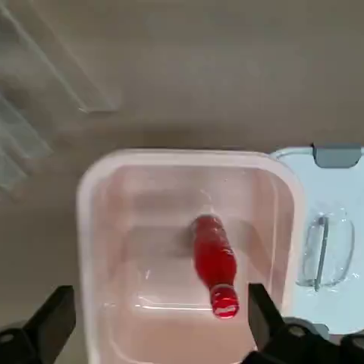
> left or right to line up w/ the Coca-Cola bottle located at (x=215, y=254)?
Right
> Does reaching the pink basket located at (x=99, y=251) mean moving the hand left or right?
Left
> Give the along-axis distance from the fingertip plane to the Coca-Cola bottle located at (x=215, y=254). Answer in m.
0.194 m
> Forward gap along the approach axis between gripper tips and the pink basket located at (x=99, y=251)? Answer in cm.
18.4 cm
